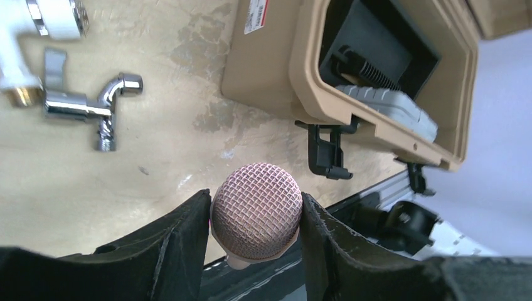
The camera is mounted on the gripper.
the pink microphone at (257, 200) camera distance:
12.1cm
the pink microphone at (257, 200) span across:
4.5cm
